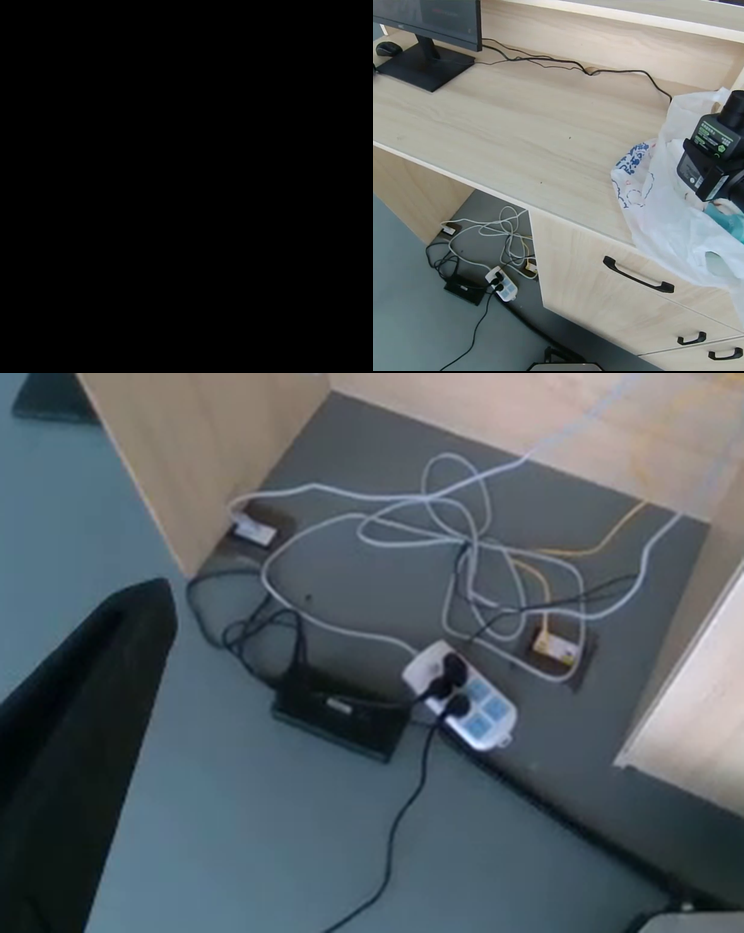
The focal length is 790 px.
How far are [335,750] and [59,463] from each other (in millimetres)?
686

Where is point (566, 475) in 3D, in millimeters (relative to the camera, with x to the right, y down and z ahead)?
(309, -282, 1257)

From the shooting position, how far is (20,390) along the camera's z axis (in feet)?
4.673

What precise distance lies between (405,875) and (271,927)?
177mm

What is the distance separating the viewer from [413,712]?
3.695 ft

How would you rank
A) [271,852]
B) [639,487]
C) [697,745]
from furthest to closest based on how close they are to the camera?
[639,487] → [271,852] → [697,745]

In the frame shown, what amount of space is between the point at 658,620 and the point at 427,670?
34.7cm

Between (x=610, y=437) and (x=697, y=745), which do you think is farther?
(x=610, y=437)

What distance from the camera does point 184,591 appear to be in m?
1.266

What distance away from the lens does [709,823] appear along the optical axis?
103.8 centimetres

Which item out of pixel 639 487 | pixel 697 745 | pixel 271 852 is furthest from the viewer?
pixel 639 487

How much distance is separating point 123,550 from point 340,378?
0.450 m

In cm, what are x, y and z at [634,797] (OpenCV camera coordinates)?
(34.9, 19.0, 106.0)

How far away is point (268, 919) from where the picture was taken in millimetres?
1025

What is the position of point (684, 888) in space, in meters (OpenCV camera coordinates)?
(0.394, 0.295, 1.002)

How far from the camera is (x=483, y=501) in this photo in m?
1.245

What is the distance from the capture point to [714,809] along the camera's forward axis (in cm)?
104.1

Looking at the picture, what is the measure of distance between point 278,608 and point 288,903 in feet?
1.372

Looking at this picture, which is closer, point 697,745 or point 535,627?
point 697,745

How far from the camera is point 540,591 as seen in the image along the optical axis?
1.177 meters

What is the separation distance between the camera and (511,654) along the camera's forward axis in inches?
45.09

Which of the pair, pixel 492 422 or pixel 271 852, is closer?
pixel 271 852

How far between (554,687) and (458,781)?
19.2cm
